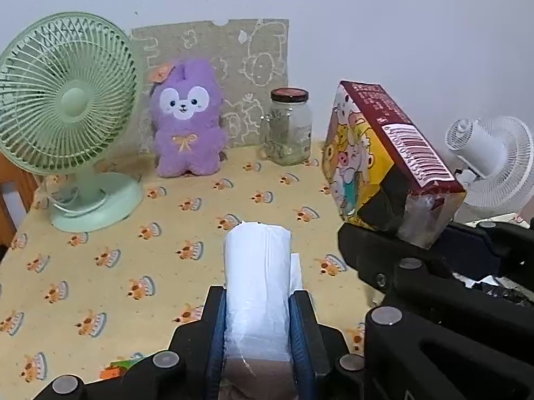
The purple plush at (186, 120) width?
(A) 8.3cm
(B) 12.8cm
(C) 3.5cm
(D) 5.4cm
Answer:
(B) 12.8cm
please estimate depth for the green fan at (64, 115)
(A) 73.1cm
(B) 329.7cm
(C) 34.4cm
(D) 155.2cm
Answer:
(C) 34.4cm
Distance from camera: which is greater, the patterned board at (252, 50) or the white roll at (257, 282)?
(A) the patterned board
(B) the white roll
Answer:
(A) the patterned board
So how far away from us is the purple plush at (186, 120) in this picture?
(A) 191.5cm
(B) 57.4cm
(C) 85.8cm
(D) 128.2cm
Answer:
(B) 57.4cm
